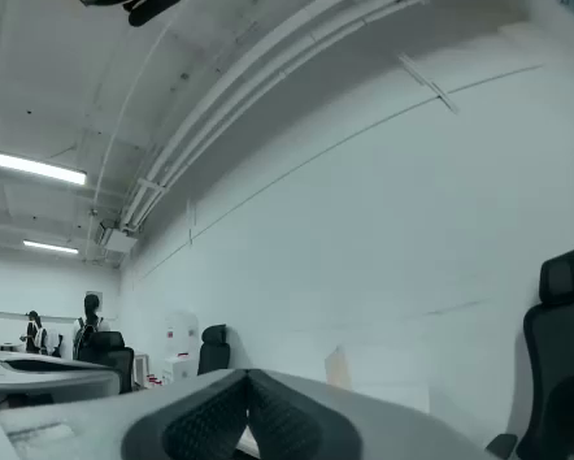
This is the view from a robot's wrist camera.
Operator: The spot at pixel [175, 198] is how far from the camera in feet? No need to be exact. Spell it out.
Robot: nine feet
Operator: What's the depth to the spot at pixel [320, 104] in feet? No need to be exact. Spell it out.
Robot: five feet
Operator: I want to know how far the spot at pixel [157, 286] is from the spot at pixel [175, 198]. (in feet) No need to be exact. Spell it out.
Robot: five feet
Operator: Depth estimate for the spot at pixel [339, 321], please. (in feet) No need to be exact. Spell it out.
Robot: three feet
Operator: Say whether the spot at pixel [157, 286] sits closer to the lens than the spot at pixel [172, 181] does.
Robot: nope
